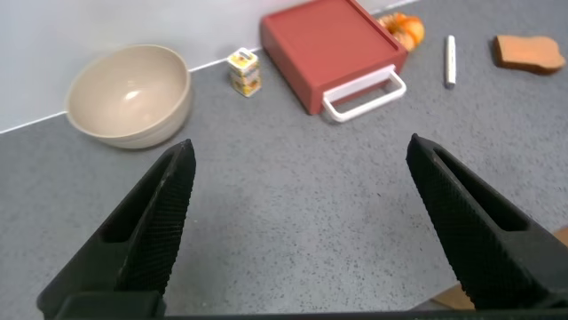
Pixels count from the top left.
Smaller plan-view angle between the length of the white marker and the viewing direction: 17°
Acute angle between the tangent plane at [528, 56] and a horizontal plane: 2°
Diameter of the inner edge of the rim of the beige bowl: 18.8cm
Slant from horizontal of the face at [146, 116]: 6°
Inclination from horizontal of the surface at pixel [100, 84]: 60°
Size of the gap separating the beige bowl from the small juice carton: 7.0cm
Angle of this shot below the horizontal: 61°
